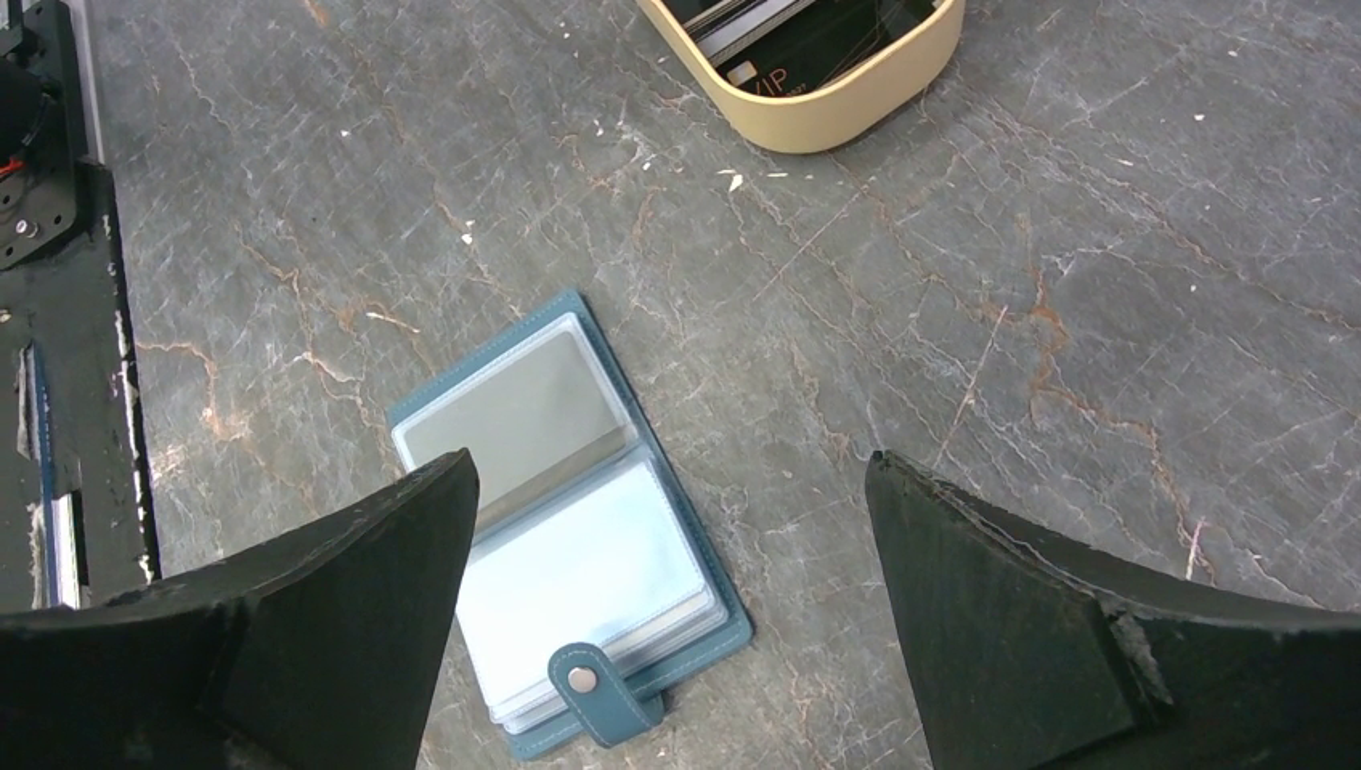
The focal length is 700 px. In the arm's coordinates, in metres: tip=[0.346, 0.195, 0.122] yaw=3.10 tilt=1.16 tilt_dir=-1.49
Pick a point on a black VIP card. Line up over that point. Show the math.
Black VIP card: pixel (853, 36)
Where the gripper would land: (757, 507)
Offset right in the picture ≈ 0.047 m
Offset up in the picture ≈ 0.181 m
Picture right, in the arm's axes = (cos(yaw), sin(yaw)) = (cos(3.10), sin(3.10)) = (-0.999, 0.042)
Picture up, in the arm's axes = (-sin(yaw), cos(yaw)) = (-0.042, -0.999)
Move = offset right · picture right + offset up · picture up = 0.047 · (-0.999, 0.042) + 0.181 · (-0.042, -0.999) = (-0.055, -0.179) m
Goal = tip + move = (0.346, 0.195) + (-0.055, -0.179) = (0.291, 0.016) m
Distance to move = √((-0.055)² + (-0.179)²) = 0.187 m
Lined up before the move (within 0.02 m)? 0.187 ≥ 0.02, so no
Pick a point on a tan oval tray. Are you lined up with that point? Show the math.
Tan oval tray: pixel (814, 121)
Where the gripper would land: (757, 507)
Offset right in the picture ≈ 0.030 m
Offset up in the picture ≈ 0.134 m
Picture right, in the arm's axes = (cos(yaw), sin(yaw)) = (cos(3.10), sin(3.10)) = (-0.999, 0.042)
Picture up, in the arm's axes = (-sin(yaw), cos(yaw)) = (-0.042, -0.999)
Move = offset right · picture right + offset up · picture up = 0.030 · (-0.999, 0.042) + 0.134 · (-0.042, -0.999) = (-0.036, -0.133) m
Goal = tip + move = (0.346, 0.195) + (-0.036, -0.133) = (0.310, 0.062) m
Distance to move = √((-0.036)² + (-0.133)²) = 0.138 m
Lined up (within 0.02 m)? 0.138 ≥ 0.02, so no
